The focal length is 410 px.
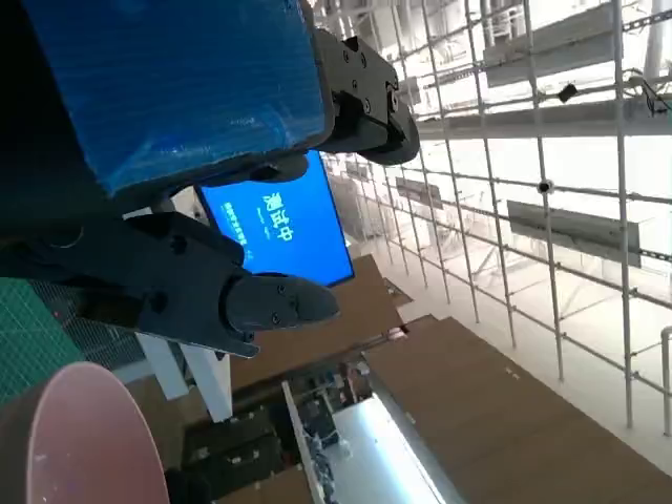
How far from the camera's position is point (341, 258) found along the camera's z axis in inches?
50.15

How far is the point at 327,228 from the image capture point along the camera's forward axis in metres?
1.24

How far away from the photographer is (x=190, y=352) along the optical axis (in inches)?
40.94

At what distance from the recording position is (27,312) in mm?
430

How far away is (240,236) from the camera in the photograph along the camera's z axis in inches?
45.57

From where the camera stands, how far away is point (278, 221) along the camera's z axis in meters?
1.18
